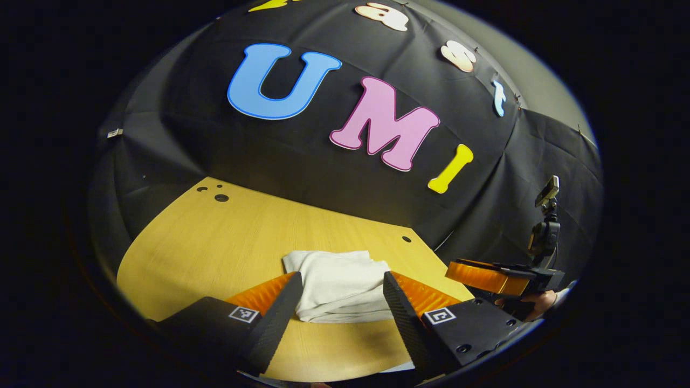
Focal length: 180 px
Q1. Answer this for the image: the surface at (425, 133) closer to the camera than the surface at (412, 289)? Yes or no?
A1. no

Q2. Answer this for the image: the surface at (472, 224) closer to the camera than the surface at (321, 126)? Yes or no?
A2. no

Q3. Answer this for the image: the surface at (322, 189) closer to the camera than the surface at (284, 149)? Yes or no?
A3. no

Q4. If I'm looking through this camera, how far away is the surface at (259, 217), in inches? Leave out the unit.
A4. 20.1

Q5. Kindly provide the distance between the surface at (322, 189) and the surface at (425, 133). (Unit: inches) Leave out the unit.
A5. 18.5

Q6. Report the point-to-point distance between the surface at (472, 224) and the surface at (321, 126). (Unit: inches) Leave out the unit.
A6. 38.3

